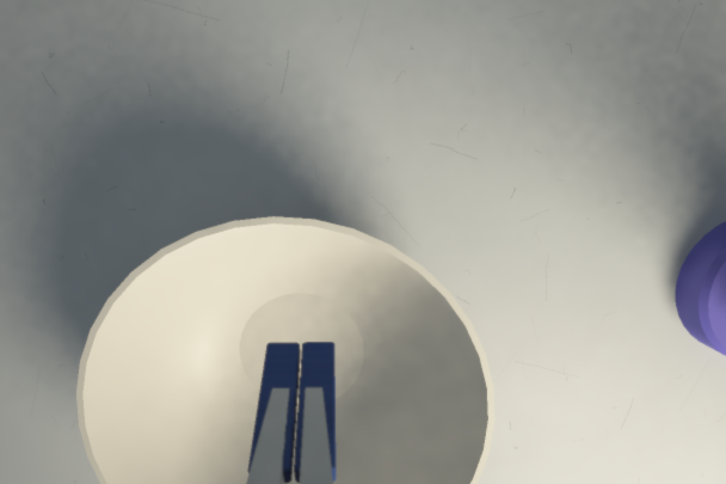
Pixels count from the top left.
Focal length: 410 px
> Which is closer, the bowl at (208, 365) or the point at (75, 0), to the gripper fingertips?
The bowl
